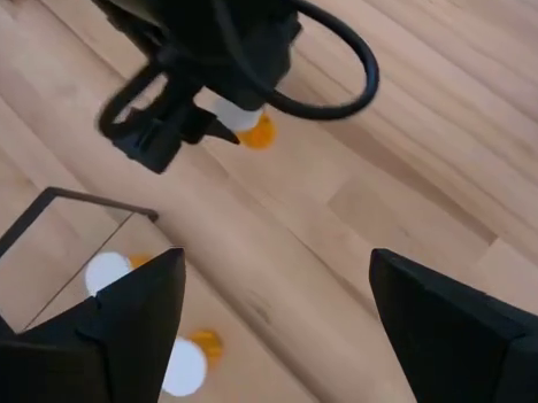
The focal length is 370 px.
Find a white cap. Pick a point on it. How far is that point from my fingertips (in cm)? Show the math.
Where the fingertips would meet: at (282, 262), depth ≈ 10.9 cm
White cap: at (107, 266), depth ≈ 33.4 cm
Ahead = object depth − fingertip depth = 33.4 − 10.9 = 22.5 cm
Right of the fingertips ≈ -13.5 cm
Down from the fingertips ≈ 4.2 cm
Straight-line distance = √(ahead² + right² + down²) = √(22.5² + (-13.5)² + 4.2²) = 26.6 cm
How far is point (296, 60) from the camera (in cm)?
44.2
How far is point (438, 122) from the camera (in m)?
0.40
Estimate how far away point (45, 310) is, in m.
0.41
